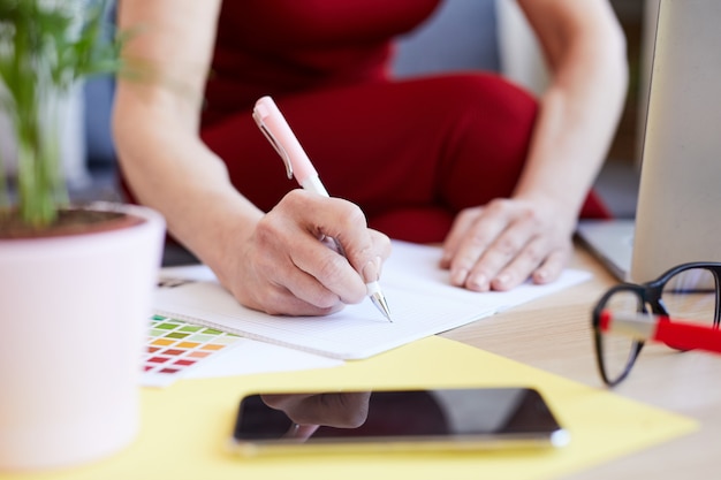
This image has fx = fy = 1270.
Input: what is distance of the smartphone located at (395,421) to the camera
Use cm.
Output: About 56.6 centimeters.
Input: what is distance of the pen located at (302,169) to the camera
Use cm.
Output: About 74.4 centimeters.
Input: what is distance of the lined notebook page located at (355,321) to the camera
Use cm.
Output: About 73.2 centimeters.
Input: what is distance of the rainbow color palette located at (179,349) to the camera
Use cm.
Output: About 68.6 centimeters.
Input: what is distance of the eyeglass lens located at (616,341) to the camera
Use cm.
Output: About 62.3 centimeters.
Input: what is distance of the spot at pixel (511,268) to the camera
Use cm.
Output: About 83.9 centimeters.
Input: Please report the distance between the lens and the spot at pixel (685,284). Use cm.
Output: About 72.3 centimeters.
Input: which of the spot at pixel (213,378) and the spot at pixel (95,59) does the camera see from farther away
Output: The spot at pixel (213,378).
